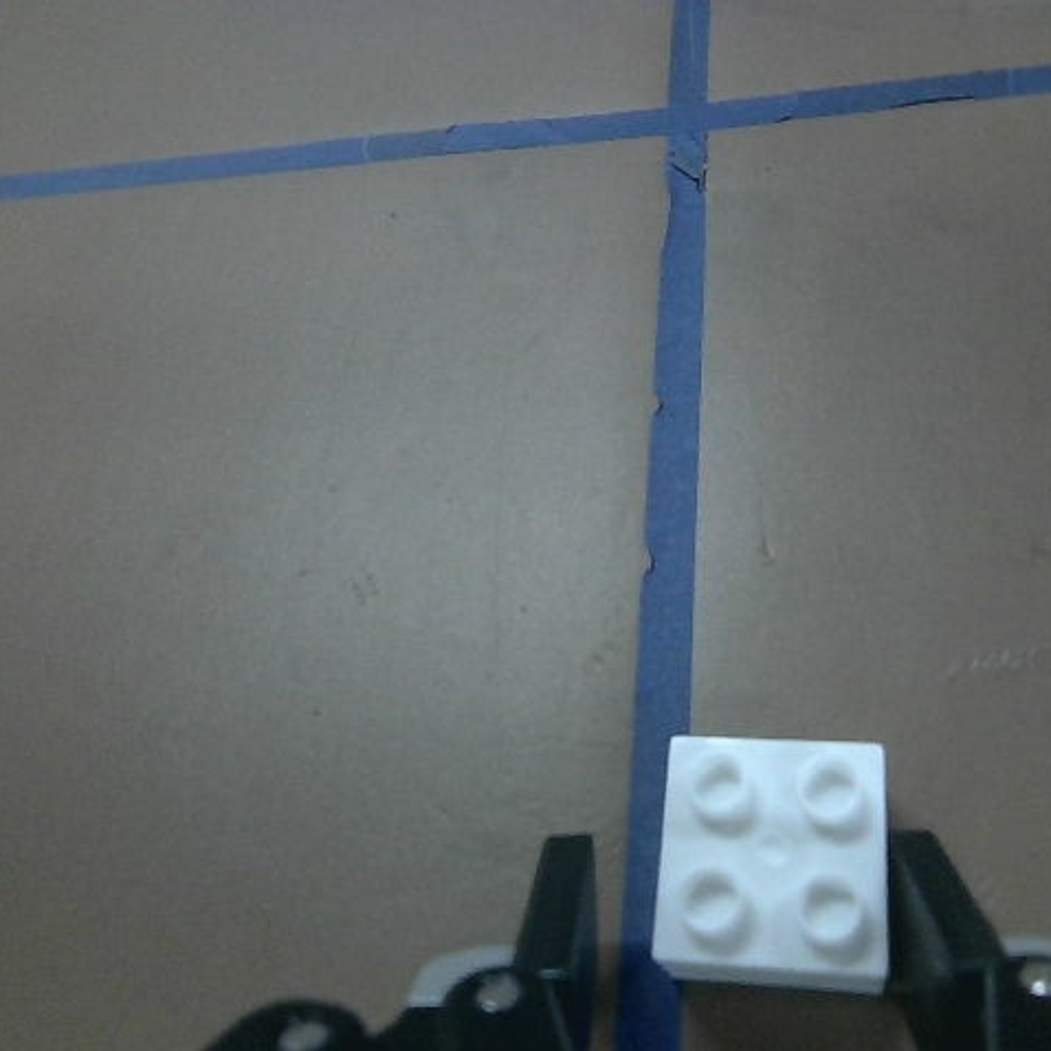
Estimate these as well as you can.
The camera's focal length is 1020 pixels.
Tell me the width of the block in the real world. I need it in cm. About 3.1 centimeters, judging by the image.
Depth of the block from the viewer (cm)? Roughly 14.1 centimeters from the viewpoint.
